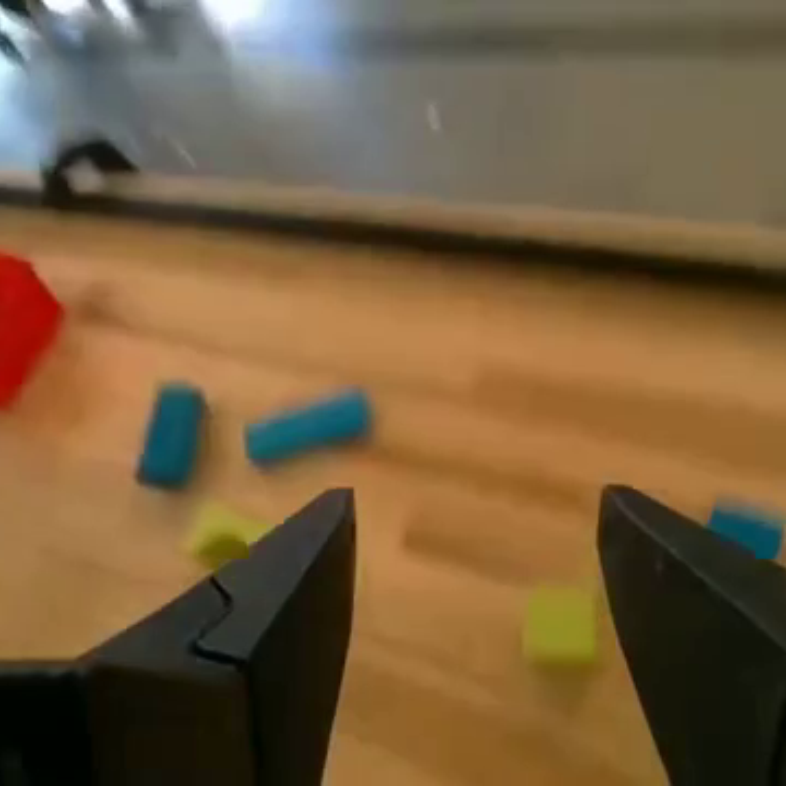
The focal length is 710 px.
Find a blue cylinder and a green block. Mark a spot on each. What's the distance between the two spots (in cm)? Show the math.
Blue cylinder: pixel (330, 422), depth ≈ 41.1 cm
Green block: pixel (560, 625), depth ≈ 32.7 cm
Difference in the image plane ≈ 14.8 cm
Depth difference = 41.1 − 32.7 = 8.4 cm
Total distance = √(difference in the image plane² + depth difference²) = √(14.8² + 8.4²) = 17.0 cm
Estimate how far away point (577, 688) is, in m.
0.321
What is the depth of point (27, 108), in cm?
255.5
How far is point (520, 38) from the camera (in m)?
1.926
